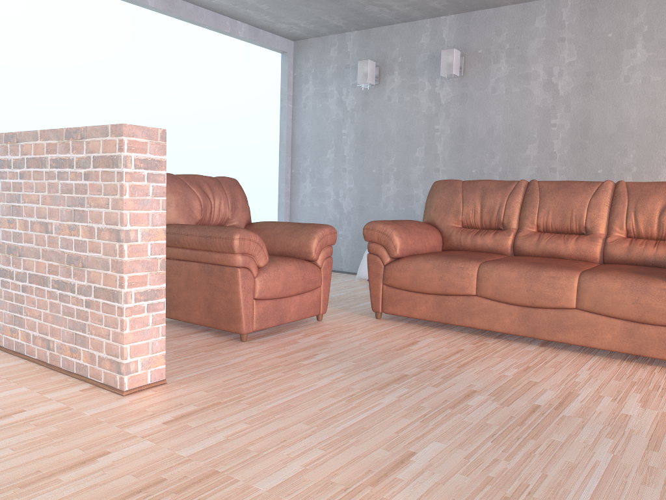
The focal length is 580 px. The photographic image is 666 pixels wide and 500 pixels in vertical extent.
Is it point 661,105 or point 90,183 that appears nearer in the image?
point 90,183

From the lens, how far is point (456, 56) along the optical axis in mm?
5090

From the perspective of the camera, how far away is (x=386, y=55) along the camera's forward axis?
5.64m

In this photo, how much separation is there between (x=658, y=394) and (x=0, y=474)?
2.50 m

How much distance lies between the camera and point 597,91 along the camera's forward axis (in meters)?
4.56

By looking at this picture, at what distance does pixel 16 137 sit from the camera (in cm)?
265

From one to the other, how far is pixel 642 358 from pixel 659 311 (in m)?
0.36

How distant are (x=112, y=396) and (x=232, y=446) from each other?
2.24 feet

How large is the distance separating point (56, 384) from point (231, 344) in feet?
3.08

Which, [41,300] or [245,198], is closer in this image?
[41,300]

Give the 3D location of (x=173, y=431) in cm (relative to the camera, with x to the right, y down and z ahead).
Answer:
(-54, 61, 195)

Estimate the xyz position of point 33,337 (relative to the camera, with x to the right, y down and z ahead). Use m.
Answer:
(-1.38, 0.40, 2.66)

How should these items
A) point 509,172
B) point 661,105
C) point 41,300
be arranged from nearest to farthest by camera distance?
point 41,300
point 661,105
point 509,172

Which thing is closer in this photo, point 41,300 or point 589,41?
point 41,300

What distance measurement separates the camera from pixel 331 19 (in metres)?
5.48

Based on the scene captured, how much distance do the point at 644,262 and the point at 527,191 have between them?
897 mm

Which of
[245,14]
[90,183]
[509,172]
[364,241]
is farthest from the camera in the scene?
[364,241]

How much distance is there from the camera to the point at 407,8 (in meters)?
5.09

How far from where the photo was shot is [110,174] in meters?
2.24

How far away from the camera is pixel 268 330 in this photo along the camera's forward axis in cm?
344

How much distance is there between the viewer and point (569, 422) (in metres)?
2.14

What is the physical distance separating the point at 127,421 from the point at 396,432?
943mm

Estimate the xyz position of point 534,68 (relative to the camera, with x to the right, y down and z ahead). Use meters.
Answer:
(1.69, -1.52, 4.82)
